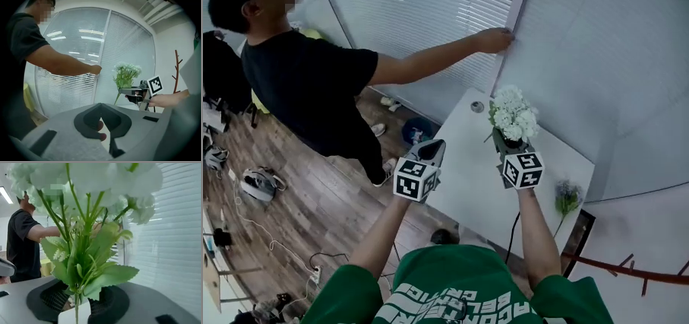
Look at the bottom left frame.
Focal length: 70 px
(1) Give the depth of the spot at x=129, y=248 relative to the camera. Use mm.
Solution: 388 mm.
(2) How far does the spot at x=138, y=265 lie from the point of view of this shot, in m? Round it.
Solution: 0.36 m.
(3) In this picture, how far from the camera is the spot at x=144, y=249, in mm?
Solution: 336 mm.
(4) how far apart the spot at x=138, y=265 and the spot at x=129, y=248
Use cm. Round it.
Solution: 9 cm.
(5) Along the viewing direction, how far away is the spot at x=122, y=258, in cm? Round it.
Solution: 41 cm.
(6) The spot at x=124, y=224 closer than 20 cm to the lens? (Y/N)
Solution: N.
